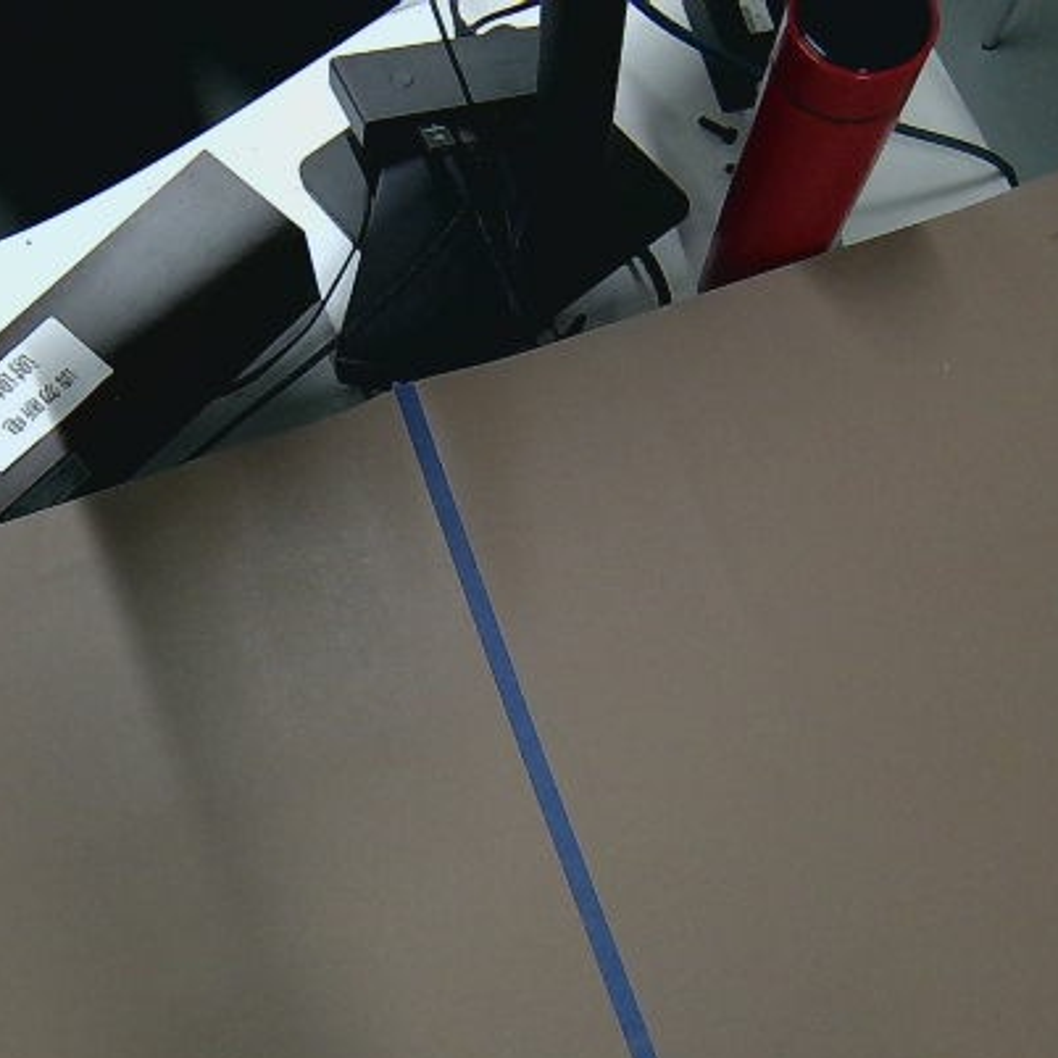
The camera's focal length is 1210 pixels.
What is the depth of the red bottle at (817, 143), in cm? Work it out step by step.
Actual span ≈ 6.1 cm
Endpoints: (750, 122), (876, 162)
Span in the image = √((876 - 750)² + (162 - 122)²) = 132 px
Depth = focal length · actual span / span in the image = 1210 · 6.1 / 132 = 55.9 cm
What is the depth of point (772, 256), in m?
0.63
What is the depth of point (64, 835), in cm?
54.5
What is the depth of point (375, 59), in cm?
69.7
